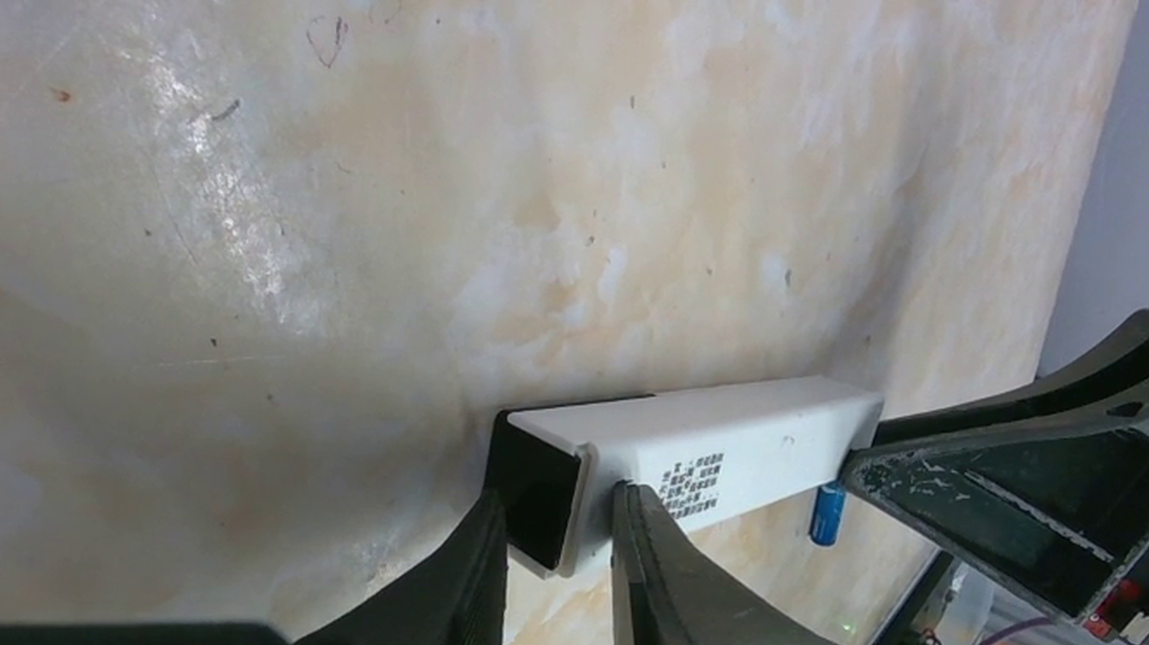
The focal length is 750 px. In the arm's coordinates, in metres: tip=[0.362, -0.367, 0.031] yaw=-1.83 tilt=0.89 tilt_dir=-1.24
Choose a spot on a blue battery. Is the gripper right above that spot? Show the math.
Blue battery: at (822, 523)
Going straight down, the gripper lands at: (567, 503)
Offset right in the picture ≈ 0.168 m
Offset up in the picture ≈ -0.090 m
Picture right, in the arm's axes = (cos(yaw), sin(yaw)) = (cos(-1.83), sin(-1.83)) = (-0.256, -0.967)
Picture up, in the arm's axes = (-sin(yaw), cos(yaw)) = (0.967, -0.256)
Move = offset right × picture right + offset up × picture up = 0.168 × (-0.256, -0.967) + (-0.090) × (0.967, -0.256) = (-0.130, -0.139) m
New position = tip + move = (0.362, -0.367) + (-0.130, -0.139) = (0.232, -0.506) m
Distance to move = √((-0.130)² + (-0.139)²) = 0.190 m
Lined up (within 0.02 m)? 0.190 ≥ 0.02, so no
